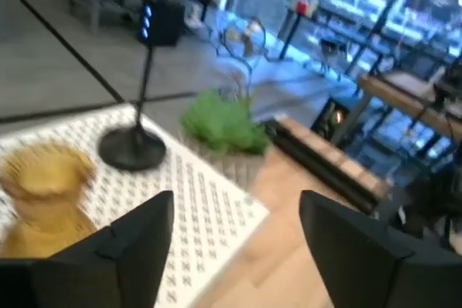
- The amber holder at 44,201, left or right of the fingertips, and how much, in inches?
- The lateral offset of the amber holder at 44,201 from the gripper fingertips is 3.8 inches to the left.
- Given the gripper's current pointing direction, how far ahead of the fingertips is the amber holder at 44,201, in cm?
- To be level with the amber holder at 44,201, the gripper must still advance 2.9 centimetres.
